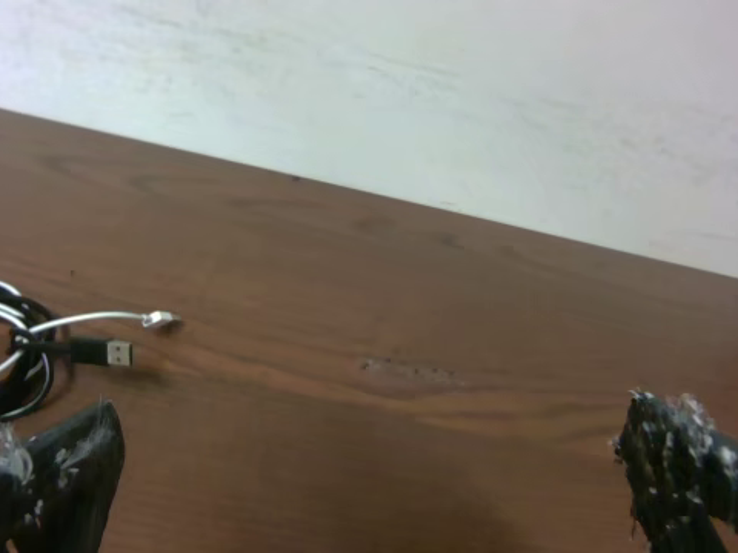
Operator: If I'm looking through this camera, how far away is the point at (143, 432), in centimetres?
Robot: 27.5 cm
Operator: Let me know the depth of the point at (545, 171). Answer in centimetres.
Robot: 59.5 cm
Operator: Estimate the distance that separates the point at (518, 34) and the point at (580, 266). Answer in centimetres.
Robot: 26.3 cm
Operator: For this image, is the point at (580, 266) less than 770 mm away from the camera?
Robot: yes
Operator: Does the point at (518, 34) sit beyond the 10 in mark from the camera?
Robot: yes
